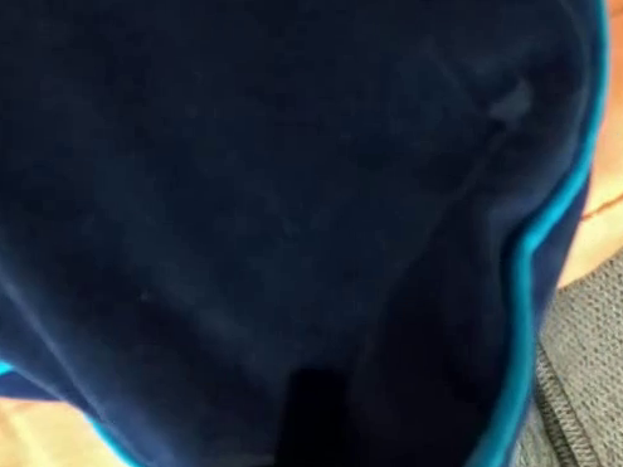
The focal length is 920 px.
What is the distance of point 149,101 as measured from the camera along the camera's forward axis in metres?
0.160

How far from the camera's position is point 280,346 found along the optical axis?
0.155 m

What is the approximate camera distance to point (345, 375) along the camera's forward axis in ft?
0.492

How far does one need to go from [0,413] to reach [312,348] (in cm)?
16.5

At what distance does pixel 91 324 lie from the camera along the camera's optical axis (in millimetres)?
158

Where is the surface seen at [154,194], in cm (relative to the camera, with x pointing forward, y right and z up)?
(15.9, -2.7, 0.6)

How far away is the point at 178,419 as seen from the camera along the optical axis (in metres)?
0.155

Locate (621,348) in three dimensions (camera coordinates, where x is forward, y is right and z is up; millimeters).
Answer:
(397, 136, -50)

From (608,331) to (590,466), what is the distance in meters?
0.060

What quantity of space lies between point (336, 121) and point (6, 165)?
57 mm

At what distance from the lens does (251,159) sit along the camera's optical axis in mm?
157

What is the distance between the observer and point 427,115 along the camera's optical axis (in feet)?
0.503

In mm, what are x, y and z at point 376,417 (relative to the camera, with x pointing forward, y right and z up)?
(139, 10, -28)

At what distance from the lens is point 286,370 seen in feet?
0.506

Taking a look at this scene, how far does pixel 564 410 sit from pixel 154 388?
0.941 feet

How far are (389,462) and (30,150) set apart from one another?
3.18 inches

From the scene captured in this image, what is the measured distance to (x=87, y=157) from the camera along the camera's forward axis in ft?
0.528

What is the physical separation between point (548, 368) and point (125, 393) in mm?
291
